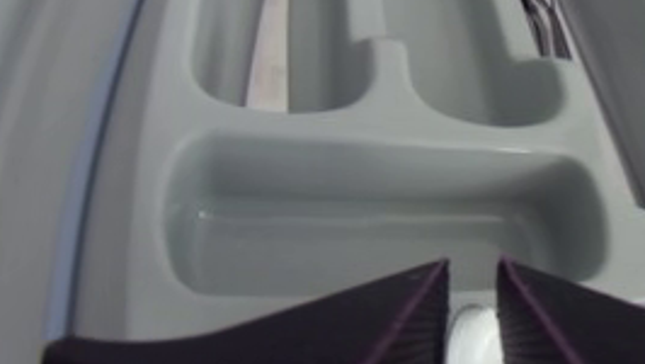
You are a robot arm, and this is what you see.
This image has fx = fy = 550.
Query: distance camera the surface at [190, 224]
Report lengths in centimetres. Roughly is fine.
Result: 15
Query: distance camera the thin blue stick at [90, 168]
Report lengths in centimetres. Roughly is fine.
Result: 18
Query: distance camera the surface at [73, 35]
Report lengths in centimetres. Roughly is fine.
Result: 20
Query: distance camera the surface at [243, 49]
Report lengths in centimetres. Roughly is fine.
Result: 21
Query: distance camera the surface at [250, 49]
Report lengths in centimetres. Roughly is fine.
Result: 21
Query: distance camera the surface at [554, 74]
Report lengths in centimetres. Roughly is fine.
Result: 17
Query: Find the depth of the surface at [25, 13]. Report lengths in centimetres. Roughly is fine.
Result: 19
